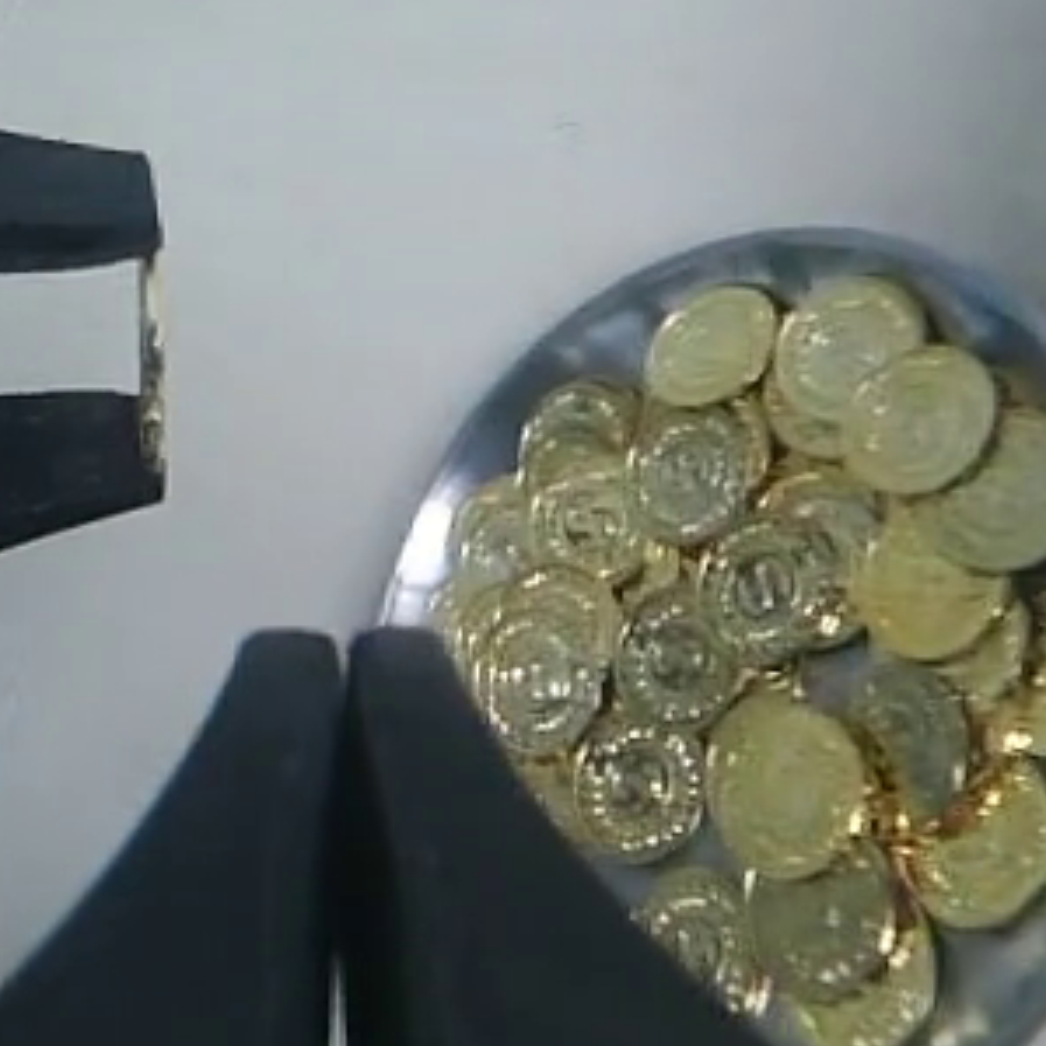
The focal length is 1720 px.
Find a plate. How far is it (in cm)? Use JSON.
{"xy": [1005, 984], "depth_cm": 31.0}
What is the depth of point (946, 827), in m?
0.327
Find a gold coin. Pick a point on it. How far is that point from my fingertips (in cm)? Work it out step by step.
Where the fingertips would meet: at (325, 736), depth ≈ 12.0 cm
Gold coin: at (918, 418), depth ≈ 36.2 cm
Ahead = object depth − fingertip depth = 36.2 − 12.0 = 24.2 cm
Right of the fingertips ≈ 12.3 cm
Down from the fingertips ≈ -0.3 cm
Total distance = √(ahead² + right² + down²) = √(24.2² + 12.3² + (-0.3)²) = 27.1 cm
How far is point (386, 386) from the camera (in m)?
0.524
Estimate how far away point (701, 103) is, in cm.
47.8
